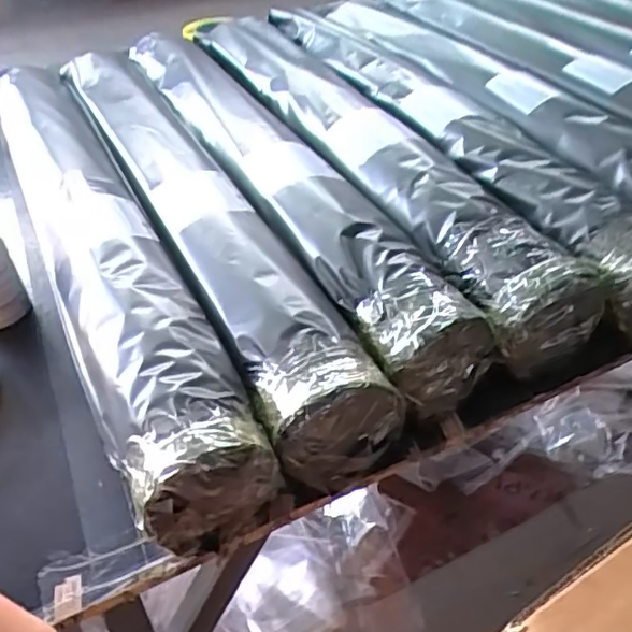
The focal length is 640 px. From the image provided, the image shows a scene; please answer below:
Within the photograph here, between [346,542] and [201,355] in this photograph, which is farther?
[346,542]

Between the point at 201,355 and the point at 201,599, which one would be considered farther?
the point at 201,599

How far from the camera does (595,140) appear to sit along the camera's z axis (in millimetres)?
743

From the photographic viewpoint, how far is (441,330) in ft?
1.718

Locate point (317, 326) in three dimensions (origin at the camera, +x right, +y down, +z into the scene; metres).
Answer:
(0.001, 0.009, 0.537)

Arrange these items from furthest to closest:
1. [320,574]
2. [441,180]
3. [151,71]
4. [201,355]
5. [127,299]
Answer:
[151,71] → [320,574] → [441,180] → [127,299] → [201,355]

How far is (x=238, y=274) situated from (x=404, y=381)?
185 mm

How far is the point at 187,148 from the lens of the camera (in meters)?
0.812

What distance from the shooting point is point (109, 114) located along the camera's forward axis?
39.92 inches

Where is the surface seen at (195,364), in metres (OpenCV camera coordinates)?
(-0.098, 0.040, 0.517)

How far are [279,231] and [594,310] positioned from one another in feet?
1.028

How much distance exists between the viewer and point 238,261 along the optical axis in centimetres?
60.9

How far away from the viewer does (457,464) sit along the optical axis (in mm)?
1187

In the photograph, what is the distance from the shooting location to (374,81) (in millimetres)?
858

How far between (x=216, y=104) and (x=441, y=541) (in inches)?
30.89

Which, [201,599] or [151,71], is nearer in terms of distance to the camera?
[201,599]

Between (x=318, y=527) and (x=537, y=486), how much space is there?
403 mm

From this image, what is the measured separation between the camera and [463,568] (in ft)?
3.427

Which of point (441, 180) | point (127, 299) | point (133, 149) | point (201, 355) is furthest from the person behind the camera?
point (133, 149)

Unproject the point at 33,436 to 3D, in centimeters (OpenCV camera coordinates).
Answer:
(-27.5, 11.8, 62.2)

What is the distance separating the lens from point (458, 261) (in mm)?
617

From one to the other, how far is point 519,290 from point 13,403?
1.689 ft

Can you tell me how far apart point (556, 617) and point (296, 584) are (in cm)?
65.5
